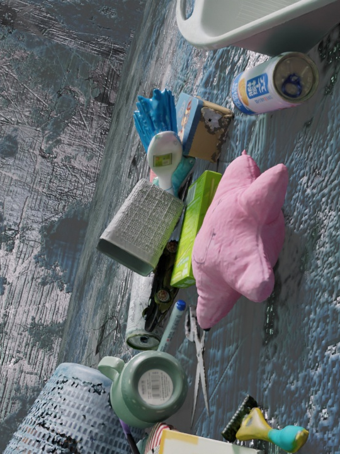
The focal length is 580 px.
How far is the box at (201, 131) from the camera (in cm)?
91.0
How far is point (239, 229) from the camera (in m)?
0.542
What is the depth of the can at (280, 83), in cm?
61.9
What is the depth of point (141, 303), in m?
0.899
